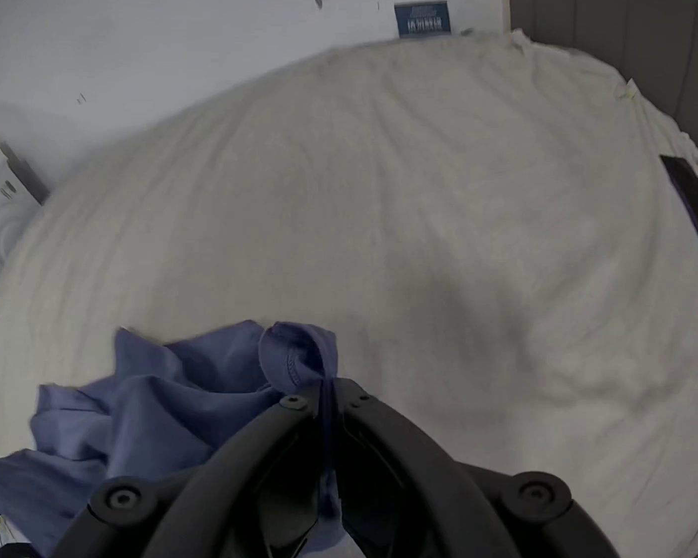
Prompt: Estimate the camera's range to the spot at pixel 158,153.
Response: 19.8 inches

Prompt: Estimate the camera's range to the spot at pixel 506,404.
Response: 6.3 inches

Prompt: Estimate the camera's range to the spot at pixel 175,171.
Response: 16.3 inches

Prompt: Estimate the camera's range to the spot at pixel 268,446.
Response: 2.6 inches

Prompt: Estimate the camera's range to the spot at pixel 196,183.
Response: 14.5 inches

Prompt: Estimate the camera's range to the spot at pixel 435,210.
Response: 9.9 inches

